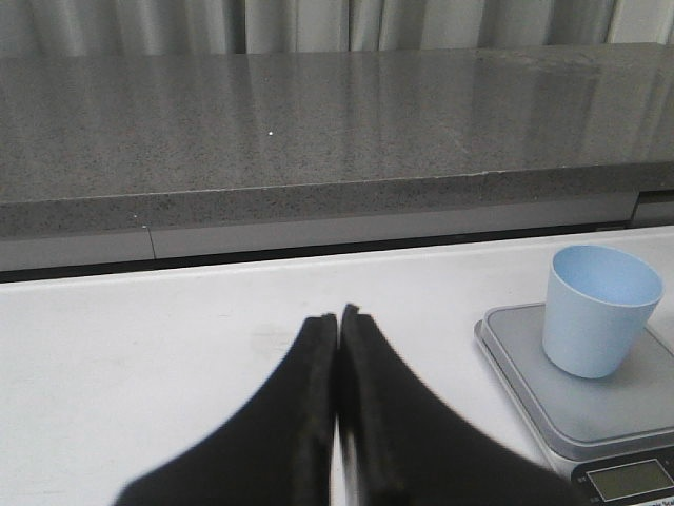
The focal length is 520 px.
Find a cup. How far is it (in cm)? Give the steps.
Position in the image: (593, 336)
Opposite edges: (574, 374), (616, 248)
Size in pixels = √((616 - 574)² + (374 - 248)²) = 133 px
Actual size ≈ 10.2 cm
Distance from the camera = focal length · actual size / size in pixels = 520 · 10.2 / 133 = 39.9 cm
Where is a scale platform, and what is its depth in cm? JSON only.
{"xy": [581, 421], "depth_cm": 37.2}
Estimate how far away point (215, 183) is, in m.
0.55
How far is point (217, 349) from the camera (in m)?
0.48
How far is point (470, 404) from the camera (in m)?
0.43
